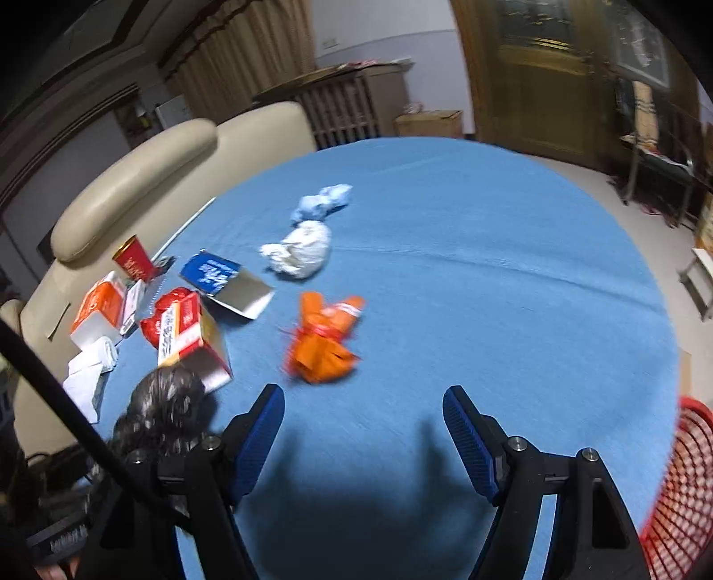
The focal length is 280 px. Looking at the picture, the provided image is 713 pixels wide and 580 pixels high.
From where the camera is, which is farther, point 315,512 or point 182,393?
point 182,393

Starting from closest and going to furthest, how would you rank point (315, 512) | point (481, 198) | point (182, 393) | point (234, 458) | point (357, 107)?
point (234, 458)
point (315, 512)
point (182, 393)
point (481, 198)
point (357, 107)

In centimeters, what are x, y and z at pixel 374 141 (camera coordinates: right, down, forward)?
(3.1, -40.1, 54.8)

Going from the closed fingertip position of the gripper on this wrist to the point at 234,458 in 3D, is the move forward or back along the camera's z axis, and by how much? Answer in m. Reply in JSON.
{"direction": "back", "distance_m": 0.063}

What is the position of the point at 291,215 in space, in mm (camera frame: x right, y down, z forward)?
(-102, -143, 372)

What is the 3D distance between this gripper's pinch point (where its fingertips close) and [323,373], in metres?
0.05

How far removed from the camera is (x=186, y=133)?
465mm

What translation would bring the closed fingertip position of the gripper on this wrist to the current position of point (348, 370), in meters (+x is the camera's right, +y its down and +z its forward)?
(-0.010, 0.002, 0.056)

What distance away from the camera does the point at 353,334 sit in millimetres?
204

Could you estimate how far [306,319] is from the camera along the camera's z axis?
0.622ft

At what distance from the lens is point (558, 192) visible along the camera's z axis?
0.877 feet

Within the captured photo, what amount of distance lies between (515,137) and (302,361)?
2572 millimetres

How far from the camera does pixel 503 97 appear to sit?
1479 millimetres

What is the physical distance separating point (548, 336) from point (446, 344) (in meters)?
0.08

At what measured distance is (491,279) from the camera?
0.670 feet

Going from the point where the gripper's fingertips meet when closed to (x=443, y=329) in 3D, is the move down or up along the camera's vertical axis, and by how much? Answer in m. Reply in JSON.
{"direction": "up", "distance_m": 0.026}

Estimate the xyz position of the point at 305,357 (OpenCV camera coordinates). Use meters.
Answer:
(-0.034, 0.027, 0.166)

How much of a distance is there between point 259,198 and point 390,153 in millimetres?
266

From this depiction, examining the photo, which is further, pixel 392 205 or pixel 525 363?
pixel 392 205

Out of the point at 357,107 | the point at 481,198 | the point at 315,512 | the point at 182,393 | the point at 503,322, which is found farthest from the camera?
the point at 357,107

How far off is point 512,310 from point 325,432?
0.15 metres

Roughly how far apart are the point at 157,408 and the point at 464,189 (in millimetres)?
387

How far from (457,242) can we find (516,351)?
12.6 cm

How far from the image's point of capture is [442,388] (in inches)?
6.27

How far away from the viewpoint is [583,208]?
23.7 centimetres

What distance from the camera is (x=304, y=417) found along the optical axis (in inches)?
6.66

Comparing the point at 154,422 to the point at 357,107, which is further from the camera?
the point at 357,107
